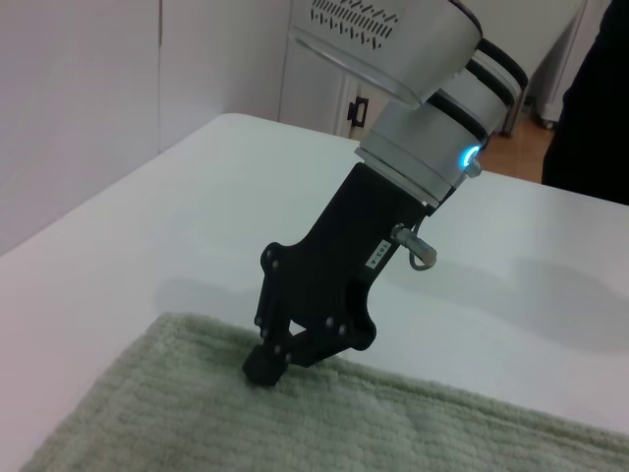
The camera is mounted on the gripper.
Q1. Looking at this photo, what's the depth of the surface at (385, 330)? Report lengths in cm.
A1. 43.2 centimeters

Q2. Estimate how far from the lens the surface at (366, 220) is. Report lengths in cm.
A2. 31.7 centimeters

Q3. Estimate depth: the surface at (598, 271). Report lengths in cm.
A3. 54.9 centimeters

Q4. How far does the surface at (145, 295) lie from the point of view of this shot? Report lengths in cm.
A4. 42.9 centimeters

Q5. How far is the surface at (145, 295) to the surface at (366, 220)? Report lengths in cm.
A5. 19.1 centimeters

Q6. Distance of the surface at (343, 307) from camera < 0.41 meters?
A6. Yes

